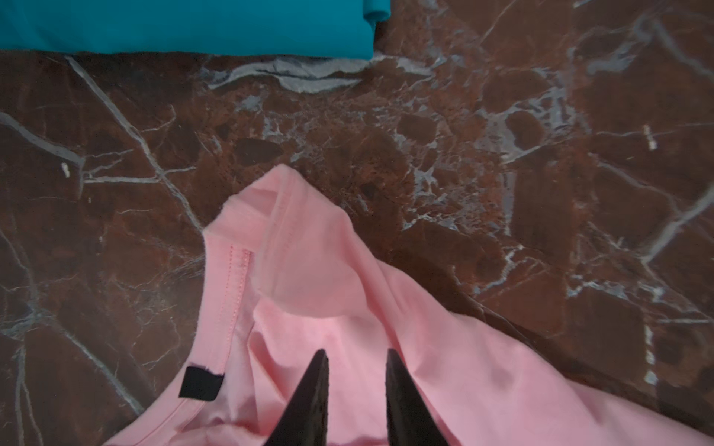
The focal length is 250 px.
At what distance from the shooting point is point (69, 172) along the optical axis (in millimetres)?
152

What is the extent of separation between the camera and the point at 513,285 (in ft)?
0.429

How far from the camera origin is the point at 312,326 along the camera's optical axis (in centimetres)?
13.3

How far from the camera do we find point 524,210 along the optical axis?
0.424 feet

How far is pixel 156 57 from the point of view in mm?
146

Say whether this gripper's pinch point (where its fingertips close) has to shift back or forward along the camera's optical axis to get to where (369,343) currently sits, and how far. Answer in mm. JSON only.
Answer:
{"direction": "forward", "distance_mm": 24}

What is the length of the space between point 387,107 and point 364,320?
0.337ft

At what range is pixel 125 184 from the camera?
0.149 meters

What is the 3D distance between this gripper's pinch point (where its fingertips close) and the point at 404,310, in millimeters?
36

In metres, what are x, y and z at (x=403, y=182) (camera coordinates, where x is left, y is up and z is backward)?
(-0.026, 0.020, -0.135)

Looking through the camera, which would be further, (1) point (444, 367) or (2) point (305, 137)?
(2) point (305, 137)

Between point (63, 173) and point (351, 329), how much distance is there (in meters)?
0.195

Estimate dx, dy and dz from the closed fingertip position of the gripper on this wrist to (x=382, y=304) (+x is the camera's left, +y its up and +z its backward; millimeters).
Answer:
(-13, 15, -24)

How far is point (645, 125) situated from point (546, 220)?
0.208 ft

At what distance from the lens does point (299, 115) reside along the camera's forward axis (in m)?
0.139

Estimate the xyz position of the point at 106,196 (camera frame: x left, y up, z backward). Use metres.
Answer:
(0.150, 0.014, -0.150)

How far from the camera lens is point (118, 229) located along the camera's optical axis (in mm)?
150

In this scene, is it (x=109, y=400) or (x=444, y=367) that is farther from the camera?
(x=109, y=400)

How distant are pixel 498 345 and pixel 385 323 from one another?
5.7cm

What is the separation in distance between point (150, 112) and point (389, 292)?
16.7 centimetres

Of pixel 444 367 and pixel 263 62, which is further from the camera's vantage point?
pixel 263 62

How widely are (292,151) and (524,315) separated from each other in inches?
5.84

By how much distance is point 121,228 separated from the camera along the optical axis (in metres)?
0.150

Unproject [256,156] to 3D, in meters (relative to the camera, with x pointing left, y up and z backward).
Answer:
(0.056, 0.035, -0.142)

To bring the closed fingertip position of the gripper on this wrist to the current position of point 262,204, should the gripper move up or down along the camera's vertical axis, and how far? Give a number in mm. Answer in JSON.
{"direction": "up", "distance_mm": 59}
